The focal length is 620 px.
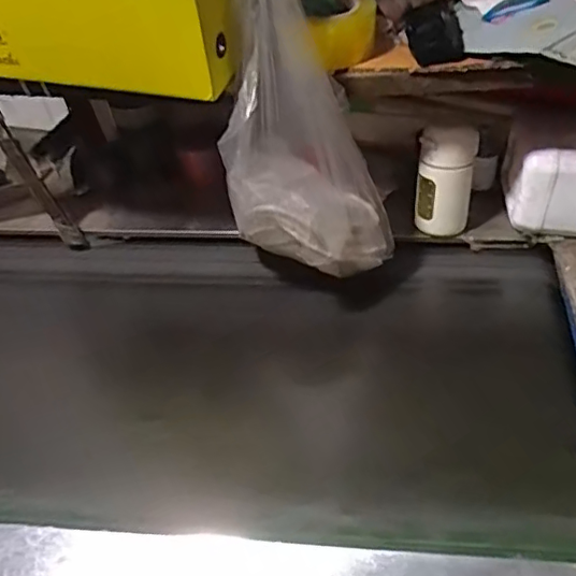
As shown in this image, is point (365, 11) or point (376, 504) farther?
point (365, 11)

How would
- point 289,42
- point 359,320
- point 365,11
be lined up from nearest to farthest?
point 289,42 < point 365,11 < point 359,320

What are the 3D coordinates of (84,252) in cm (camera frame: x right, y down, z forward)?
(-30.2, -5.3, 97.1)

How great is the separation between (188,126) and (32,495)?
638 mm

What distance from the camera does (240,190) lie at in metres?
0.76

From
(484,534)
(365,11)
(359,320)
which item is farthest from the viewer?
(359,320)

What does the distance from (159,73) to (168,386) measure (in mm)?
429

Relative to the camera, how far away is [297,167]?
721mm

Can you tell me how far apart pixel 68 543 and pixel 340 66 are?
1.879ft

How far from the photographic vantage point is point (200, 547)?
544mm

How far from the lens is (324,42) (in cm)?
70.2

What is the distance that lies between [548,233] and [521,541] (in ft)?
1.54

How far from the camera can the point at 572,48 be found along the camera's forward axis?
62.6cm

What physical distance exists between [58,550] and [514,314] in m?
0.60

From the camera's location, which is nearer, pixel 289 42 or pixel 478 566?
pixel 478 566

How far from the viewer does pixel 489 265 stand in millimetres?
867

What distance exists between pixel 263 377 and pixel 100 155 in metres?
0.47

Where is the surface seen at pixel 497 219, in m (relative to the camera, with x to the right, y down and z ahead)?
(0.319, -0.104, 0.923)

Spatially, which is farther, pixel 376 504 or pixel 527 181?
pixel 527 181

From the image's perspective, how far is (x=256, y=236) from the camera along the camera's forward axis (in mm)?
776

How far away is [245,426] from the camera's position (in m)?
0.84

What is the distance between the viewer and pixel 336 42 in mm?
711

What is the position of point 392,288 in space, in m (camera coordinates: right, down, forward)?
(0.144, 0.001, 0.841)
